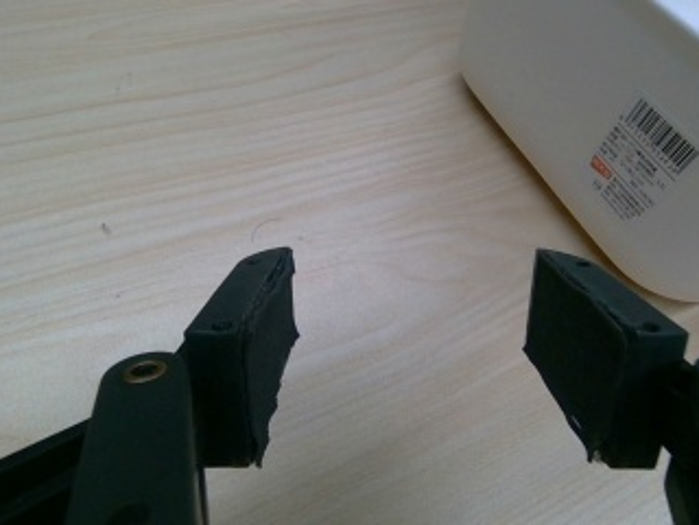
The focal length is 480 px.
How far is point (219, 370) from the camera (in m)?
0.07
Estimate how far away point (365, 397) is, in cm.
15.0
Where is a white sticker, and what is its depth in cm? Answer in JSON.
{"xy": [641, 158], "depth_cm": 14.9}
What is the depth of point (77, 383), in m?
0.14
